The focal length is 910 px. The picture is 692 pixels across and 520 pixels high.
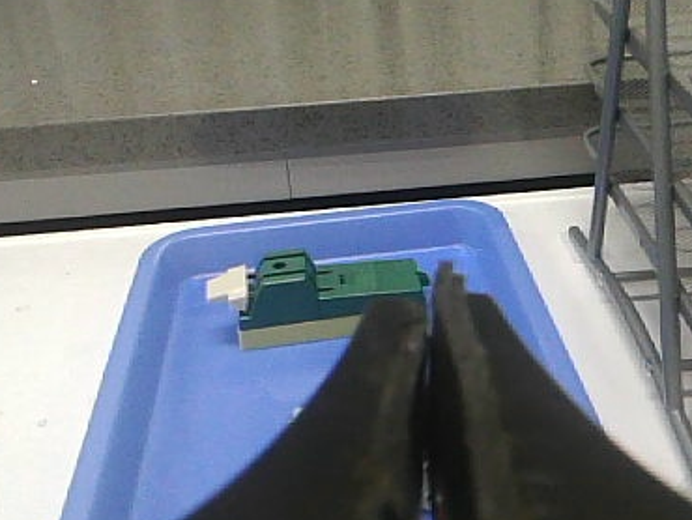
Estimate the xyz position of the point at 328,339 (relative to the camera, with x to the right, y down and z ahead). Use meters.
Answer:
(-0.011, 0.050, 0.602)

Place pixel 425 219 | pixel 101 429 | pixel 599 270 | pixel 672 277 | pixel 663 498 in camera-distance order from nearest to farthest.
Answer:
pixel 663 498 < pixel 672 277 < pixel 101 429 < pixel 599 270 < pixel 425 219

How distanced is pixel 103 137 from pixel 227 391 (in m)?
0.271

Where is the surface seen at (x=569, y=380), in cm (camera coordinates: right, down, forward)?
(12.1, 6.5, 50.2)

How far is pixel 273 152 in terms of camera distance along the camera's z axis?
750 millimetres

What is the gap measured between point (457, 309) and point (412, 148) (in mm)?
647

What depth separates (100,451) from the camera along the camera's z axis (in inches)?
19.54

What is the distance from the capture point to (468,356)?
0.099m

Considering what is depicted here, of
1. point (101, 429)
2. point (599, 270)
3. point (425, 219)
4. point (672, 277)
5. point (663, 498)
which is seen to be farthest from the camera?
point (425, 219)

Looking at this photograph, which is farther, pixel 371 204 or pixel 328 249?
pixel 371 204

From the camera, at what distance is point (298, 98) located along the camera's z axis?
74.0cm

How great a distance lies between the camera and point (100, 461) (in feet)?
1.611

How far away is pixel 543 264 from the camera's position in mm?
661

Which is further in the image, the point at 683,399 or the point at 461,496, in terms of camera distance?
the point at 683,399

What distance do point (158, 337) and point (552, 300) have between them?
260 mm

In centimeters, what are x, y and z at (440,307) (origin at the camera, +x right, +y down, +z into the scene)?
(1.1, 0.6, 11.2)

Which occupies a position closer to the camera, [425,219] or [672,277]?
[672,277]

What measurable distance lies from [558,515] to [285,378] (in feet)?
1.672

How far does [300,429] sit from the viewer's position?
0.288ft

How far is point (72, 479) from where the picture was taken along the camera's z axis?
1.575ft

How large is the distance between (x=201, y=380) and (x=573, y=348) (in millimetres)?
230

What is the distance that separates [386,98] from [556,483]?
26.26 inches

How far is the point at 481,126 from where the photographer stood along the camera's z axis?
73.6cm
